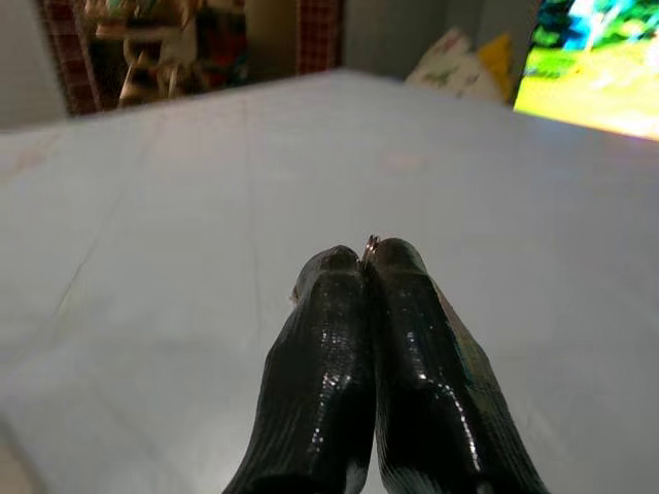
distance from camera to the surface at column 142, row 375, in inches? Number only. 7.2
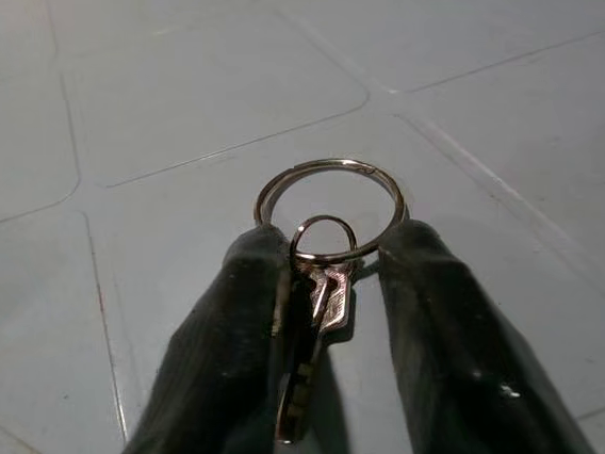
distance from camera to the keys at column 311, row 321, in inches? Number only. 4.0
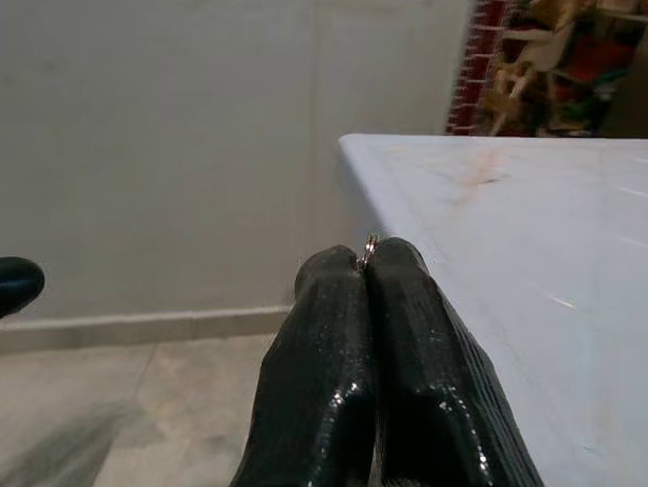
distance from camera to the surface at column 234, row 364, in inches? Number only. 42.9
